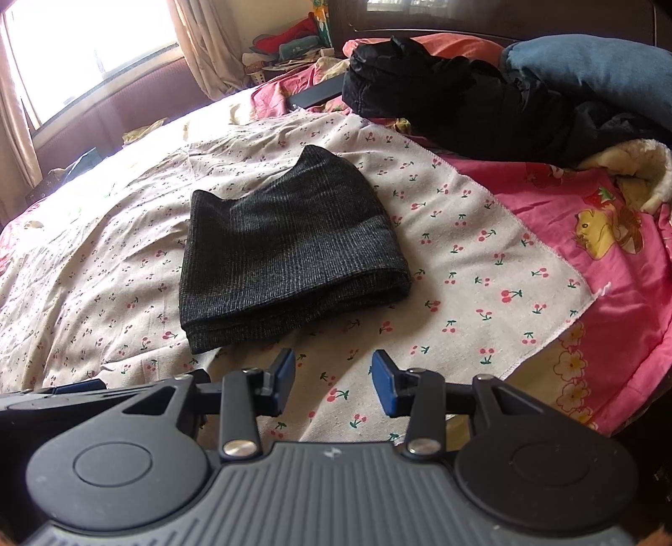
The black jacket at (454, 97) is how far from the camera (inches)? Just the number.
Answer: 12.6
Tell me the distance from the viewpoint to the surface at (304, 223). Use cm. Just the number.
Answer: 32.7
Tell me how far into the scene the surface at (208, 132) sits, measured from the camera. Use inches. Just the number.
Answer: 26.7
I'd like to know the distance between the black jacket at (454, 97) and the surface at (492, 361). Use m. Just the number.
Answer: 0.319
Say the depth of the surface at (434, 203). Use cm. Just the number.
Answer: 30.9
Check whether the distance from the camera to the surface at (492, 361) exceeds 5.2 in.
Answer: Yes
